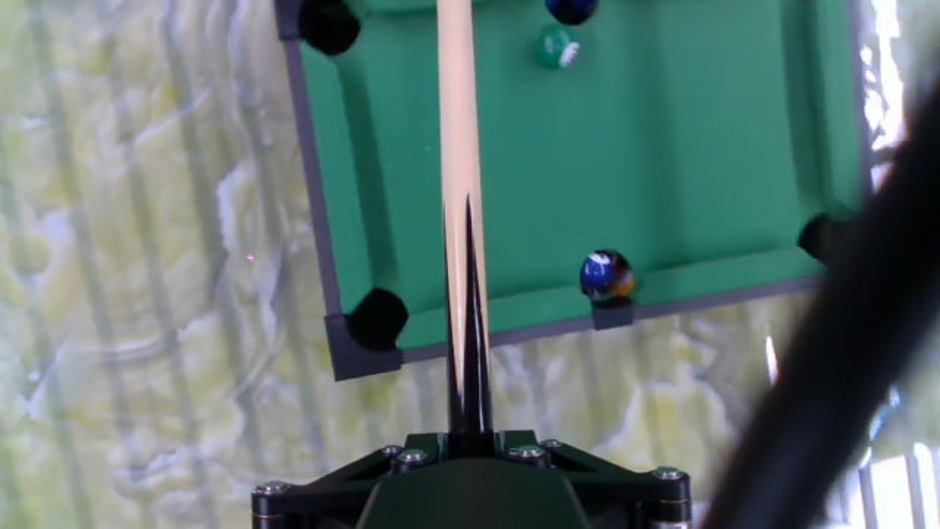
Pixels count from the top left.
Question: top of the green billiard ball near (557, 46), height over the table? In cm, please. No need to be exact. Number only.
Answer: 2

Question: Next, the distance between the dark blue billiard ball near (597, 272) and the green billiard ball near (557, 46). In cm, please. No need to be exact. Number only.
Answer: 14

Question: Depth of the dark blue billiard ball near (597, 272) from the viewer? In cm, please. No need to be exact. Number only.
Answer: 42

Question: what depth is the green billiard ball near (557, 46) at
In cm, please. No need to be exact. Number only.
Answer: 38

